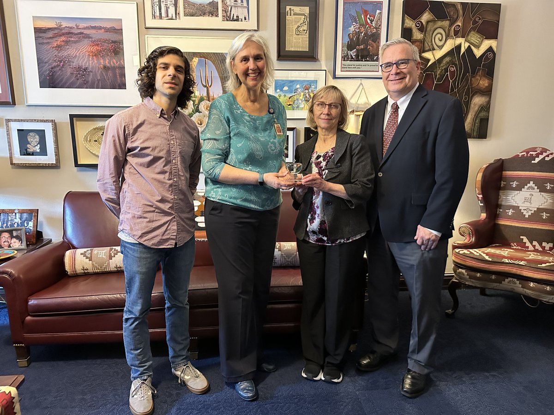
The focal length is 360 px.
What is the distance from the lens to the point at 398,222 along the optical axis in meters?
1.79

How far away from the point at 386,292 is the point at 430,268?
12.2 inches

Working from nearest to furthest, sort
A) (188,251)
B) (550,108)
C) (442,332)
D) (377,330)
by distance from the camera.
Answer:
(188,251)
(377,330)
(442,332)
(550,108)

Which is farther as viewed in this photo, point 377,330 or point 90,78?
point 90,78

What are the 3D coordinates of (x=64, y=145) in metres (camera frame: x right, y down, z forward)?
(-1.64, -0.48, 2.77)

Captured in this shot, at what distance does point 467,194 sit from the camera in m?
3.16

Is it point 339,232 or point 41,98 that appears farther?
point 41,98

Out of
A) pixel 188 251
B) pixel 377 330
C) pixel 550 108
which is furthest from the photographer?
pixel 550 108

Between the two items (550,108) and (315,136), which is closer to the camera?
(315,136)

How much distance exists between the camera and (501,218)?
288 centimetres

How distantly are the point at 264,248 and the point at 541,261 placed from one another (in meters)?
1.89

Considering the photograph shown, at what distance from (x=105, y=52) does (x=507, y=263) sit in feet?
10.5

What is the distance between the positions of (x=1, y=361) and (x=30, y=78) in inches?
76.4

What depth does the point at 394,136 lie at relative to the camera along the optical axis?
176 centimetres

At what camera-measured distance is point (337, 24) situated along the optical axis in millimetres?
2783

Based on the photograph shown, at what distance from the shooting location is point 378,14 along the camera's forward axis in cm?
280

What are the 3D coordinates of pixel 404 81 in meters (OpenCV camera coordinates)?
(0.62, -0.61, 1.75)

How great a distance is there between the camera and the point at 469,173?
3158 mm

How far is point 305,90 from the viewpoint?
2867mm

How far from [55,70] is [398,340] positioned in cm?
300

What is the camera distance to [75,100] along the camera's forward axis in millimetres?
2691

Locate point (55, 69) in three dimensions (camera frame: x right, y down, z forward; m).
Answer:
(-1.63, -1.01, 2.64)

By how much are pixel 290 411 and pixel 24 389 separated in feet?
4.56
